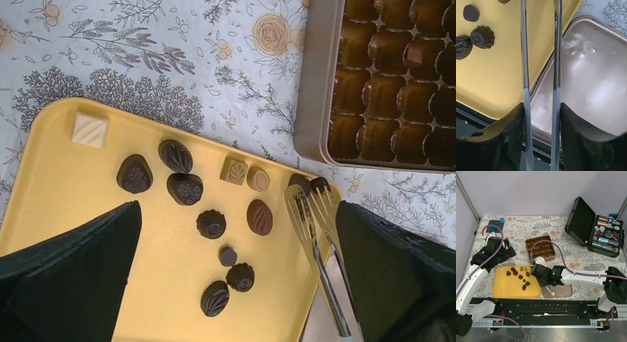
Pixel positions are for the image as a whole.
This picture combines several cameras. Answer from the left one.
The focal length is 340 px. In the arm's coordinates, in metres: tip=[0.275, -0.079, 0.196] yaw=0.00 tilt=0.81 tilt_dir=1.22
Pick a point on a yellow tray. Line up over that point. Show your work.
Yellow tray: pixel (66, 192)
Going straight down, the gripper lands at: (179, 166)
Gap right in the picture ~ -0.095 m
Gap up in the picture ~ -0.021 m
Picture right, in the arm's axes = (cos(yaw), sin(yaw)) = (cos(0.00), sin(0.00)) = (1.000, 0.000)
Picture up, in the arm's axes = (-sin(yaw), cos(yaw)) = (0.000, 1.000)
Move = gap right * picture right + gap up * picture up = -0.095 * (1.000, 0.000) + (-0.021) * (0.000, 1.000) = (-0.095, -0.021) m
Goal = tip + move = (0.275, -0.079) + (-0.095, -0.021) = (0.180, -0.100) m
Distance to move = sqrt((-0.095)**2 + (-0.021)**2) = 0.097 m
Lined up already (within 0.02 m)? 0.097 >= 0.02, so no
